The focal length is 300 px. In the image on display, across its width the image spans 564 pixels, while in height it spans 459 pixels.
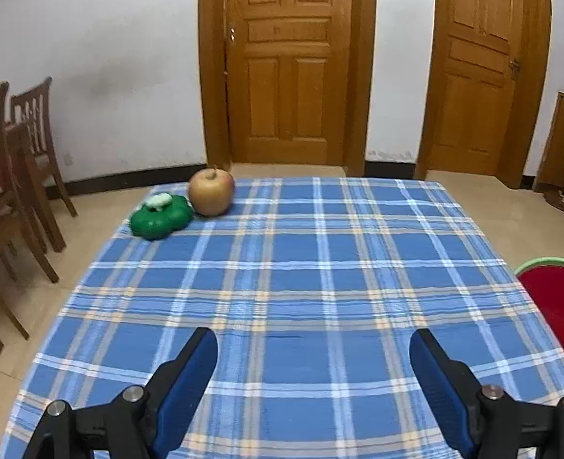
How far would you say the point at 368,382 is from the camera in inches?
8.03

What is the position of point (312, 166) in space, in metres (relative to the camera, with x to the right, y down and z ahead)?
(0.204, -0.440, 2.062)

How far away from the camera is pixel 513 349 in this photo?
8.04 inches

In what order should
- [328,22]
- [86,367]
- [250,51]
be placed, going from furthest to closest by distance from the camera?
[250,51] > [328,22] > [86,367]

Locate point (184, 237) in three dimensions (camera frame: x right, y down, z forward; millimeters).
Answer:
(-132, 9, 390)

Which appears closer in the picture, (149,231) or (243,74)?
(149,231)

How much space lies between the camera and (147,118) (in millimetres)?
1669

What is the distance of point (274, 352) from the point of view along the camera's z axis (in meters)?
0.23

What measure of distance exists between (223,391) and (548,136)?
2646 millimetres

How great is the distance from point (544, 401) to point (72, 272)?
164.0 centimetres

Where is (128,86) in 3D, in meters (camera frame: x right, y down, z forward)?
(-0.975, -0.891, 1.544)

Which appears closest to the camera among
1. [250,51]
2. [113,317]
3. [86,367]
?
[86,367]

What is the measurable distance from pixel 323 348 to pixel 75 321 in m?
0.26

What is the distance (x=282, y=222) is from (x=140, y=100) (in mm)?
1689

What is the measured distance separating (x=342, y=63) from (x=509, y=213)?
1431mm

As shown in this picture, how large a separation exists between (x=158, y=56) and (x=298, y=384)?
185.0 cm

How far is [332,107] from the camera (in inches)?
72.16

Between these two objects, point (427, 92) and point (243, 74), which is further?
point (243, 74)

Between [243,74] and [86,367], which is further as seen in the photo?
[243,74]

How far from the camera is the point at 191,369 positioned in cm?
8.7

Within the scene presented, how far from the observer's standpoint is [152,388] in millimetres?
73

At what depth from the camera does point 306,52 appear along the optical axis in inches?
65.50

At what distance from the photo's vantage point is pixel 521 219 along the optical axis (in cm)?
146.0
